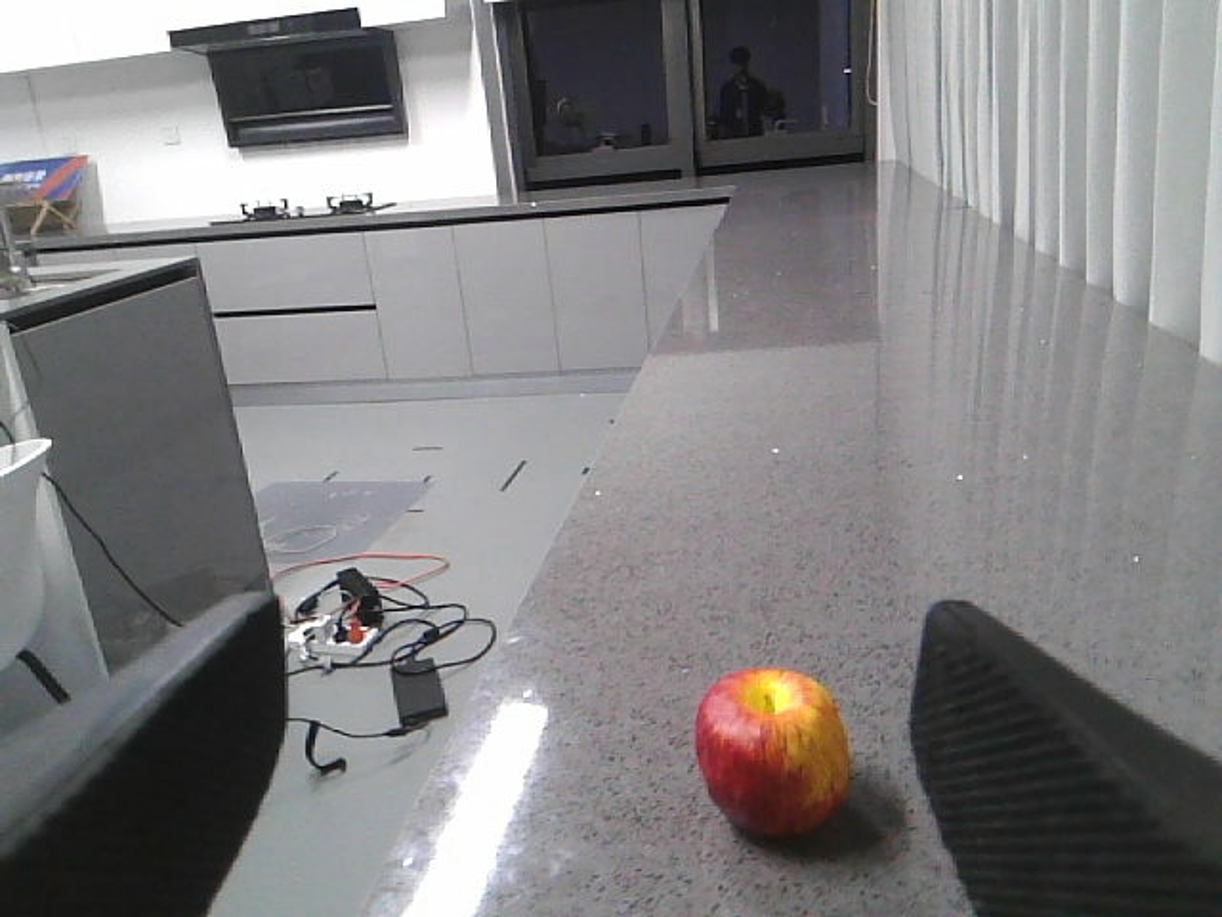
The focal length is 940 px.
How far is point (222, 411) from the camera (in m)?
2.30
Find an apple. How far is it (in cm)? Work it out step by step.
Location: (770, 730)
Edges: (773, 669), (773, 835)
Span in the image = 835 − 669 = 166 px
Real span ≈ 7.3 cm
Depth = focal length × real span / span in the image = 940 × 7.3 / 166 = 41.3 cm
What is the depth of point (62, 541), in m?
1.84
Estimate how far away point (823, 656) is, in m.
0.58
